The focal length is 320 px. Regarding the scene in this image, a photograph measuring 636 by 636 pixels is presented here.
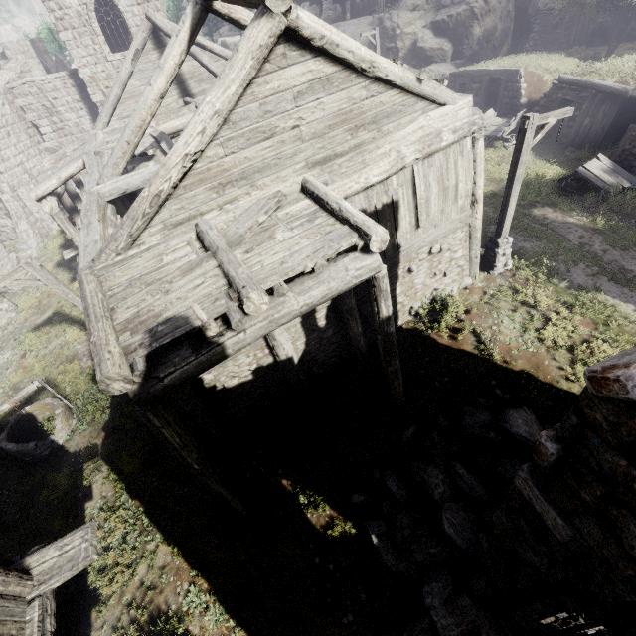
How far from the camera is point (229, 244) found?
5.52 metres

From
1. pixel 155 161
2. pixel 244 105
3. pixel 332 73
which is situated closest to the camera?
pixel 244 105

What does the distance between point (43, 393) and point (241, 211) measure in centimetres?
1279

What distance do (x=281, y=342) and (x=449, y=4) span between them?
31.8m

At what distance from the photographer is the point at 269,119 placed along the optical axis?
5559 millimetres

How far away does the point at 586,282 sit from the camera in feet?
34.1

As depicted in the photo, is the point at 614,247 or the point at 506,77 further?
the point at 506,77

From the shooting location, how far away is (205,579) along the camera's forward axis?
7.38 m

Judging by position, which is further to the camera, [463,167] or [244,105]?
[463,167]

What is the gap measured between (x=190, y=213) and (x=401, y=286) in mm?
6270

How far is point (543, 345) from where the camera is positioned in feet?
30.2

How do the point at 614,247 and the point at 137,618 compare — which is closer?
the point at 137,618

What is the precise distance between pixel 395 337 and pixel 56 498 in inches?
458

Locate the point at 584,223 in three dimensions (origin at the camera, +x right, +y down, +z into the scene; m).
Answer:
(10.42, -3.71, 12.42)

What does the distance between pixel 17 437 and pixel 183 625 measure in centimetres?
904

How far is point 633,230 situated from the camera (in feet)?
39.3

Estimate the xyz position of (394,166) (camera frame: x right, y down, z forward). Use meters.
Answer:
(1.71, -3.41, 7.16)

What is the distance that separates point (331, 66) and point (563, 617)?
8.68 m

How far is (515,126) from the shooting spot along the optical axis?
17844 millimetres

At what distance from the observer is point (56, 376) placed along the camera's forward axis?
1312 centimetres

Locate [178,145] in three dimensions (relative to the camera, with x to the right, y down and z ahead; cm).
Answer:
(-223, -276, 509)

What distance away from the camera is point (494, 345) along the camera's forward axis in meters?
9.43

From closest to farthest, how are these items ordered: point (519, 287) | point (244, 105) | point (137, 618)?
1. point (244, 105)
2. point (137, 618)
3. point (519, 287)
